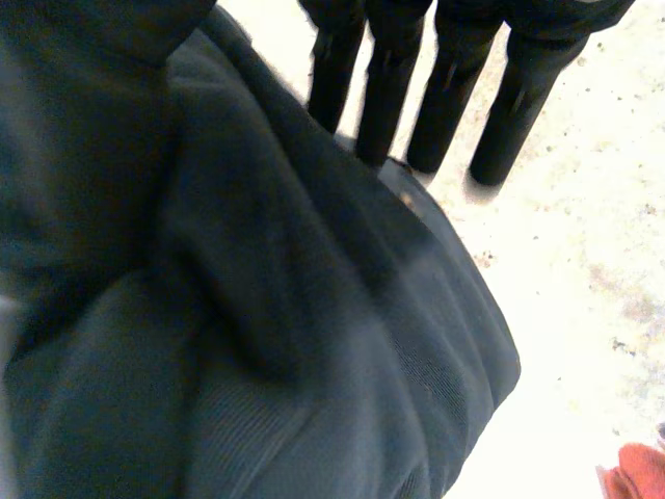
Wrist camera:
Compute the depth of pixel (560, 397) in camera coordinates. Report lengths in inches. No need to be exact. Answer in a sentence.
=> The camera is 22 inches from pixel (560, 397).
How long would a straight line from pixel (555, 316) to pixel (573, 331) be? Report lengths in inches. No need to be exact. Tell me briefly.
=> 1 inch
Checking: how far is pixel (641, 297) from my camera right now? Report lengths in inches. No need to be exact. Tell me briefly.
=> 21 inches.
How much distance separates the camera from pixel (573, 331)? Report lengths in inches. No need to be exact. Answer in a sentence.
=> That's 22 inches.
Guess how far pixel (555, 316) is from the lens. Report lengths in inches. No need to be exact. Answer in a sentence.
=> Its depth is about 23 inches.
